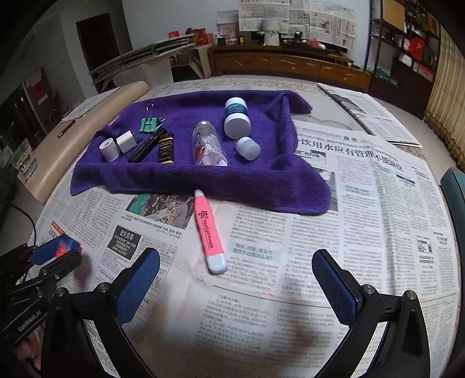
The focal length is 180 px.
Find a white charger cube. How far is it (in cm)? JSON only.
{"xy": [127, 142], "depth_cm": 24.0}
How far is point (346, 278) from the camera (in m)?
0.071
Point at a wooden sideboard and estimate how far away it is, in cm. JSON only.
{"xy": [291, 64], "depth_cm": 143.4}
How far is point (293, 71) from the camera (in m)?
1.492
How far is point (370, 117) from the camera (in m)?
0.282
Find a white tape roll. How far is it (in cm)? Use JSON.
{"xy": [109, 150], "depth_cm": 23.3}
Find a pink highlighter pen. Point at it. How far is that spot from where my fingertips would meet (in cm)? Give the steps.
Where the fingertips would meet: at (237, 248), depth ≈ 12.9 cm
Pink highlighter pen: at (208, 230), depth ≈ 15.4 cm
Ahead = object depth - fingertip depth = 15.4 - 12.9 = 2.5 cm
Right of the fingertips ≈ -2.5 cm
Down from the fingertips ≈ -0.9 cm
Total distance = sqrt(ahead^2 + right^2 + down^2) = sqrt(2.5^2 + (-2.5)^2 + (-0.9)^2) = 3.6 cm
